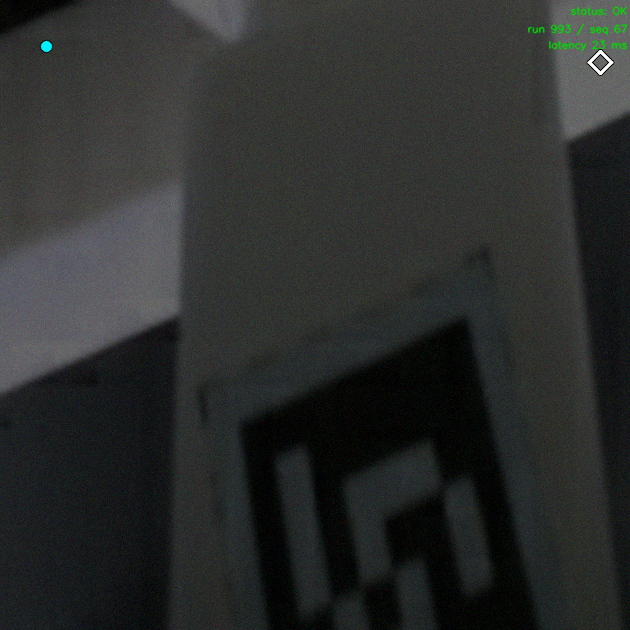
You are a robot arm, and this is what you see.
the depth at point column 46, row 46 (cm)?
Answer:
15.6 centimetres.
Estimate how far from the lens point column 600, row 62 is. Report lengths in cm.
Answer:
14.2 centimetres.
